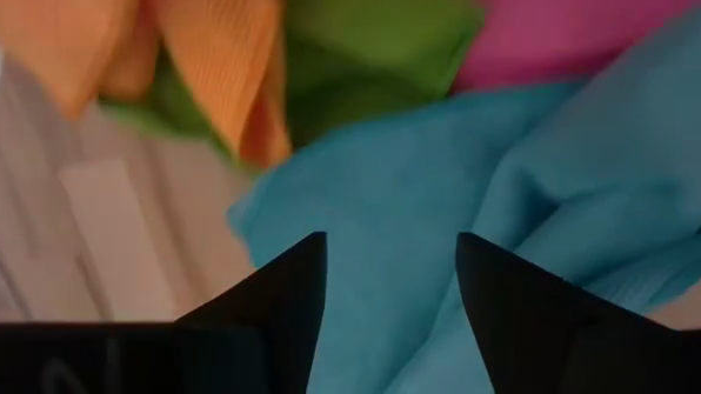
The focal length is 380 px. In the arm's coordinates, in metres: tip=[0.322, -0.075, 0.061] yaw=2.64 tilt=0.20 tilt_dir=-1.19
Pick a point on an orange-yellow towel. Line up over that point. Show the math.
Orange-yellow towel: pixel (81, 22)
Going straight down, the gripper lands at: (411, 197)
Offset right in the image ≈ -0.101 m
Offset up in the image ≈ 0.067 m
Image right, in the arm's axes = (cos(yaw), sin(yaw)) = (cos(2.64), sin(2.64)) = (-0.877, 0.481)
Image up, in the arm's axes = (-sin(yaw), cos(yaw)) = (-0.481, -0.877)
Move = offset right × image right + offset up × image up = -0.101 × (-0.877, 0.481) + 0.067 × (-0.481, -0.877) = (0.056, -0.107) m
New position = tip + move = (0.322, -0.075) + (0.056, -0.107) = (0.378, -0.182) m
Length of the move = √(0.056² + (-0.107)²) = 0.121 m
Lined up before moving (within 0.02 m)? 0.121 ≥ 0.02, so no
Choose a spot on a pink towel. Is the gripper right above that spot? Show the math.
Pink towel: pixel (569, 17)
Going straight down, the gripper lands at: (411, 197)
Offset right in the image ≈ 0.055 m
Offset up in the image ≈ 0.072 m
Image right, in the arm's axes = (cos(yaw), sin(yaw)) = (cos(2.64), sin(2.64)) = (-0.877, 0.481)
Image up, in the arm's axes = (-sin(yaw), cos(yaw)) = (-0.481, -0.877)
Move = offset right × image right + offset up × image up = 0.055 × (-0.877, 0.481) + 0.072 × (-0.481, -0.877) = (-0.083, -0.037) m
New position = tip + move = (0.322, -0.075) + (-0.083, -0.037) = (0.239, -0.112) m
Length of the move = √((-0.083)² + (-0.037)²) = 0.091 m
Lined up (within 0.02 m)? 0.091 ≥ 0.02, so no
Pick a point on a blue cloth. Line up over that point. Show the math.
Blue cloth: pixel (582, 172)
Going straight down, the gripper lands at: (411, 197)
Offset right in the image ≈ 0.061 m
Offset up in the image ≈ 0.018 m
Image right, in the arm's axes = (cos(yaw), sin(yaw)) = (cos(2.64), sin(2.64)) = (-0.877, 0.481)
Image up, in the arm's axes = (-sin(yaw), cos(yaw)) = (-0.481, -0.877)
Move = offset right × image right + offset up × image up = 0.061 × (-0.877, 0.481) + 0.018 × (-0.481, -0.877) = (-0.062, 0.014) m
New position = tip + move = (0.322, -0.075) + (-0.062, 0.014) = (0.260, -0.061) m
Length of the move = √((-0.062)² + 0.014²) = 0.064 m
Lined up before moving (within 0.02 m)? 0.064 ≥ 0.02, so no
